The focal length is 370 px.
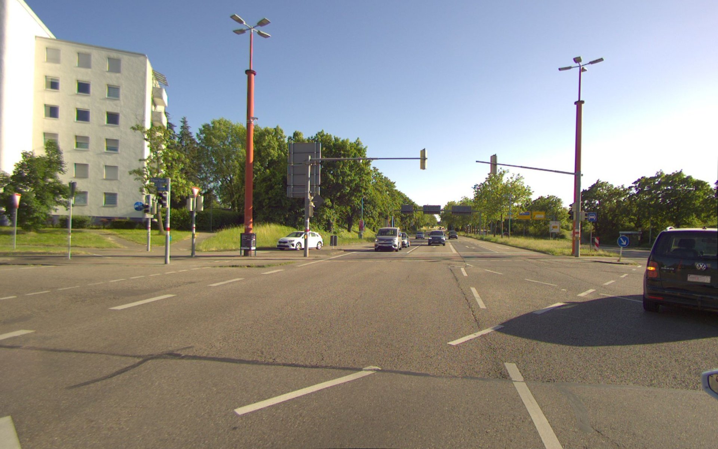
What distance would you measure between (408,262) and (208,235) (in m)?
19.9

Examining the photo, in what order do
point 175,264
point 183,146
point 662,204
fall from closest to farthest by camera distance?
point 175,264
point 662,204
point 183,146

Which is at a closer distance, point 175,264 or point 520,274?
point 520,274

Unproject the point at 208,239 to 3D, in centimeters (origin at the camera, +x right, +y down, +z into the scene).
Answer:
(-1184, 91, 2834)

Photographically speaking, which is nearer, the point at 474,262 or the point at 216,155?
the point at 474,262

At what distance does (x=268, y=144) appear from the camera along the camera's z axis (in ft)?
203

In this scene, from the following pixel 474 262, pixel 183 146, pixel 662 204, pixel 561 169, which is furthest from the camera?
pixel 183 146

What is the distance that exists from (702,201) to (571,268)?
47.8m

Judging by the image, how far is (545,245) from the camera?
27.8 metres

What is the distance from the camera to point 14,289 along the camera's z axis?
8006mm

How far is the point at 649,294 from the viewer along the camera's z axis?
6423 millimetres

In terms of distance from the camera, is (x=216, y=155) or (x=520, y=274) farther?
(x=216, y=155)

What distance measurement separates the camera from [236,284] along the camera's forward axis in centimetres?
911

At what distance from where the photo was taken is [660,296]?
5.99m

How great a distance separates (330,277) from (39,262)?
1069 centimetres

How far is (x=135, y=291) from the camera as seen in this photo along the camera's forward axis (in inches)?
317

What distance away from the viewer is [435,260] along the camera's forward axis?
56.4ft

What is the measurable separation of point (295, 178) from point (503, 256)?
1248 cm

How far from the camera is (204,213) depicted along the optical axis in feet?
128

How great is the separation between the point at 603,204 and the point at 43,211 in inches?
3139

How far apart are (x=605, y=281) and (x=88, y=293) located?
13044 millimetres

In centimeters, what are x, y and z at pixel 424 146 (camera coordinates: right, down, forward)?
(383, -475, 2261)

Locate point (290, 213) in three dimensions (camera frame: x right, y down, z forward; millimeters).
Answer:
(-8192, -1535, 42149)
